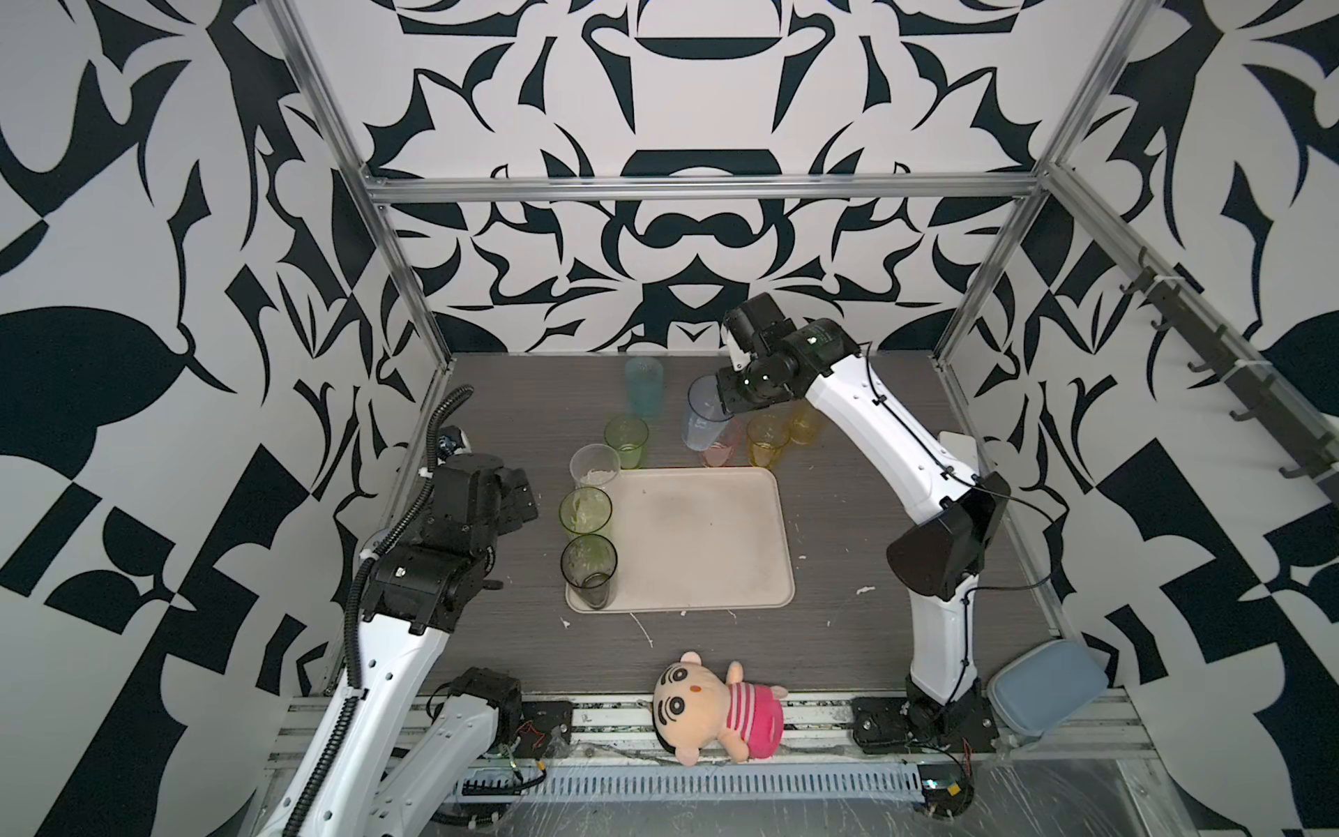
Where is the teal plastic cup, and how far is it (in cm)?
(643, 376), 108.9 cm
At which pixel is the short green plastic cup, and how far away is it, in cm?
(628, 436), 107.1 cm
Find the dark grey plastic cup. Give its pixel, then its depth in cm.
(589, 570), 87.3 cm
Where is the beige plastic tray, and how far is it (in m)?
(689, 540), 0.936 m
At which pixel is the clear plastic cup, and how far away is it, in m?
(591, 464), 0.906 m
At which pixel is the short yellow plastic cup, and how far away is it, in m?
(764, 438), 1.059 m
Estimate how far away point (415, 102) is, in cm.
85.9
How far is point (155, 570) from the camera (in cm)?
57.6
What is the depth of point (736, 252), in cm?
108.6
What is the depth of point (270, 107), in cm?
77.2
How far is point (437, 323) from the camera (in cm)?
122.3
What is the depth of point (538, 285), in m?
1.140
